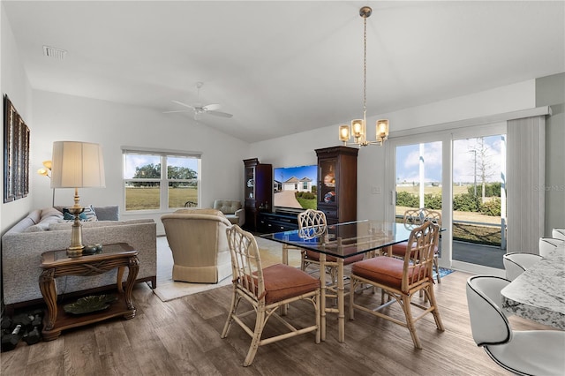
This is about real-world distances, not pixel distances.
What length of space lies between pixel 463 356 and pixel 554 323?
5.49ft

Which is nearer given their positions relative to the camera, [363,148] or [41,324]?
[41,324]

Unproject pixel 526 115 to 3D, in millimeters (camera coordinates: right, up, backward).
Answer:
(2842, 848, -3160)

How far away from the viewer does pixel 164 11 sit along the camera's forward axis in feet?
9.19

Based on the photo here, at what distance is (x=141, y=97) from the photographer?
17.9ft

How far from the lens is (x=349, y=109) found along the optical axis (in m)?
4.71

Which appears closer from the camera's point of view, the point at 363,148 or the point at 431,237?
the point at 431,237

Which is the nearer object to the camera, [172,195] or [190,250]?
[190,250]

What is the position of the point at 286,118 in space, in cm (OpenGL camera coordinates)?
(8, 144, -564)

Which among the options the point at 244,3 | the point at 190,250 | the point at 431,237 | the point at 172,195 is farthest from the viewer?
the point at 172,195

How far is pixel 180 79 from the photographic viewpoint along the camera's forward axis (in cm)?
450

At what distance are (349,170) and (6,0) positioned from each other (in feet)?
15.6

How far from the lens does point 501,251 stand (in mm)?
3830

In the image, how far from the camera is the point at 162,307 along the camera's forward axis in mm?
2654

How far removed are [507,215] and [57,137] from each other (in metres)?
7.44

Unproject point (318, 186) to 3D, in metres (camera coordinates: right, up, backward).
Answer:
(0.69, 0.03, -5.24)

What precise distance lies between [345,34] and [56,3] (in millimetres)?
2980

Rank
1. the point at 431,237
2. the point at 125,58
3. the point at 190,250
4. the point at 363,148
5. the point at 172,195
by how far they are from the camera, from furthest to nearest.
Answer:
the point at 172,195 > the point at 363,148 > the point at 125,58 > the point at 190,250 > the point at 431,237

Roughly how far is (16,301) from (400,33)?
4.45 meters

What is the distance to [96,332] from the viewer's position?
2.21m

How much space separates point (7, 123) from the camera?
2629mm

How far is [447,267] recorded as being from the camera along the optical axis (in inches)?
155

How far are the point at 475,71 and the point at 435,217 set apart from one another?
1.81 m
